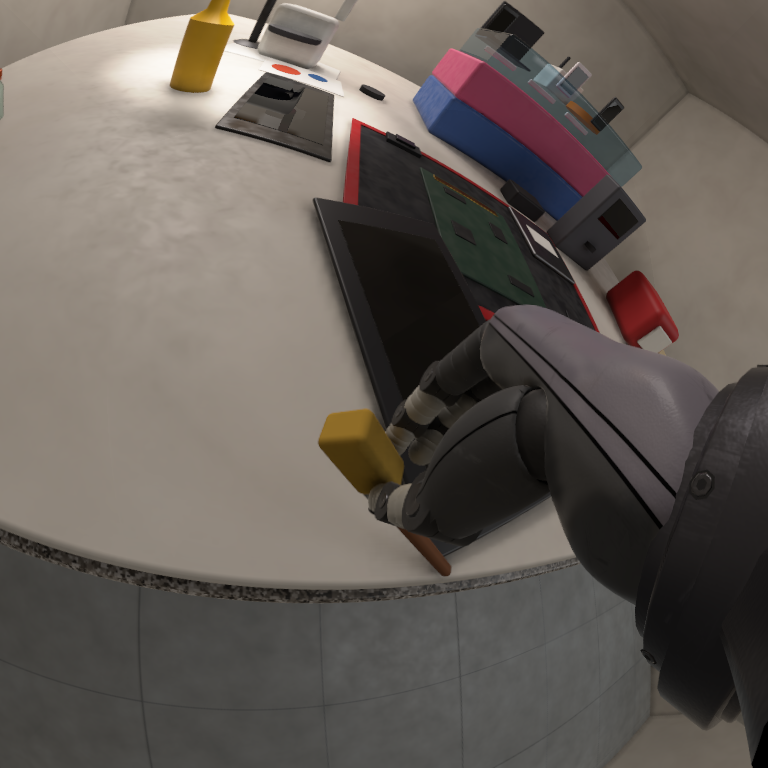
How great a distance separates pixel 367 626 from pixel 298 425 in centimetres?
91.4

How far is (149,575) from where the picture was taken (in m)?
0.20

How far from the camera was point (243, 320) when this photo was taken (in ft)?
1.00

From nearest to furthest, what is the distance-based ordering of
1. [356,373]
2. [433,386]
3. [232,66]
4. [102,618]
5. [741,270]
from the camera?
1. [433,386]
2. [356,373]
3. [102,618]
4. [232,66]
5. [741,270]

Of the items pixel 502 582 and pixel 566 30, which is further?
pixel 566 30

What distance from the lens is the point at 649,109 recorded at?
193.7 cm

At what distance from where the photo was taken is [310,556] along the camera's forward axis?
237 millimetres

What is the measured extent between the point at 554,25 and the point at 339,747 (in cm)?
424.1

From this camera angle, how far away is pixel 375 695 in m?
0.77

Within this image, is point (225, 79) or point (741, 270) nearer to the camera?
point (225, 79)

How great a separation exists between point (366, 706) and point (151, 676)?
61.2 cm

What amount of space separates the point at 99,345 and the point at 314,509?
0.728 ft

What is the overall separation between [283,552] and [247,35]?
1.88 meters

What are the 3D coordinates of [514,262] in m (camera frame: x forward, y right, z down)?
(0.685, 0.278, -0.258)

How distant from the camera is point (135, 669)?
512mm

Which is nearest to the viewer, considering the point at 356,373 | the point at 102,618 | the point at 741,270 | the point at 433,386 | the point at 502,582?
the point at 433,386

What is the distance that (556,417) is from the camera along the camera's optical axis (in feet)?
0.20

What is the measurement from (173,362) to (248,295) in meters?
0.10

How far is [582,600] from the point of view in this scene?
1.35m

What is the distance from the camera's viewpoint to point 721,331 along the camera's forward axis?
5.322 feet

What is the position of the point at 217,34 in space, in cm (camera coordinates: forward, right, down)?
(37.6, -31.6, -66.3)

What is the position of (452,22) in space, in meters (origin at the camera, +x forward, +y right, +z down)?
(1.614, 0.515, -2.719)

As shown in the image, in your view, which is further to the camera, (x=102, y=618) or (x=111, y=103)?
(x=102, y=618)
